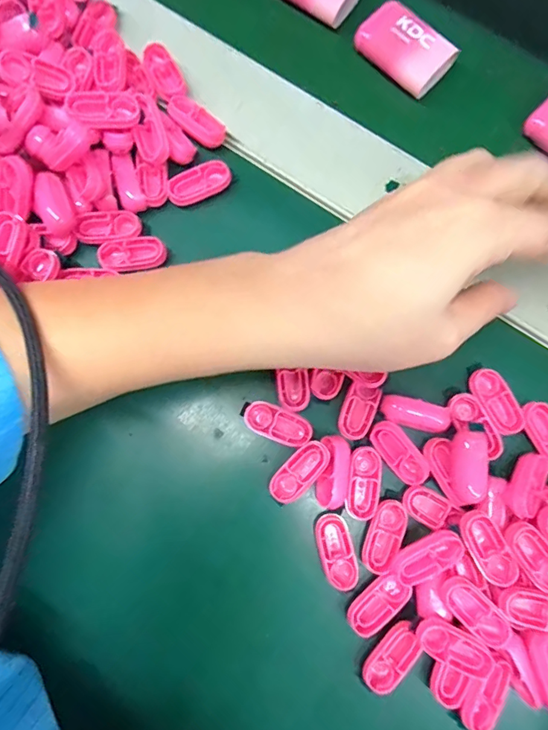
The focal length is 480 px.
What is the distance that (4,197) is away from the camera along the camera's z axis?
234 millimetres

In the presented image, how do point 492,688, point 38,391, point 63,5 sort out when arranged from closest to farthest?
point 38,391
point 492,688
point 63,5

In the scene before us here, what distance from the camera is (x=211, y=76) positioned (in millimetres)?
266

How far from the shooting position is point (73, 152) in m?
0.222

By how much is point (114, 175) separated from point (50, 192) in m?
0.032

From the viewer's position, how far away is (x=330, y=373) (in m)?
0.238

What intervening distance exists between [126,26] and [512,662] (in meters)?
0.386

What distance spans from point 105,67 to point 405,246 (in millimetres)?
192

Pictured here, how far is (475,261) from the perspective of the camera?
0.548 ft

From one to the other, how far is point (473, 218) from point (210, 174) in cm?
14.4

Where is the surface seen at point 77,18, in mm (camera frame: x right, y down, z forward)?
(-107, -188, 260)

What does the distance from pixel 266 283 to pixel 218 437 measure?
0.097 metres

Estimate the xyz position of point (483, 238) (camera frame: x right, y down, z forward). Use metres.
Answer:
(0.072, -0.044, 0.164)

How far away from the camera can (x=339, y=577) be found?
22.6 cm

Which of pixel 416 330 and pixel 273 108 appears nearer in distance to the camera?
pixel 416 330

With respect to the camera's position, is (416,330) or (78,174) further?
(78,174)

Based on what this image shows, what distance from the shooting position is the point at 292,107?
266 mm

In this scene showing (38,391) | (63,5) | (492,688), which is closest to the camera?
(38,391)

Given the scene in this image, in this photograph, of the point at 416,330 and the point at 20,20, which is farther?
the point at 20,20

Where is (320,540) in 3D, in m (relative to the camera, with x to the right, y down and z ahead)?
(0.022, 0.084, 0.228)

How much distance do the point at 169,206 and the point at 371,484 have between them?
0.583 ft

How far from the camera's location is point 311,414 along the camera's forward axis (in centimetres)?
24.4

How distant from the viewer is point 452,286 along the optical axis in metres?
0.169
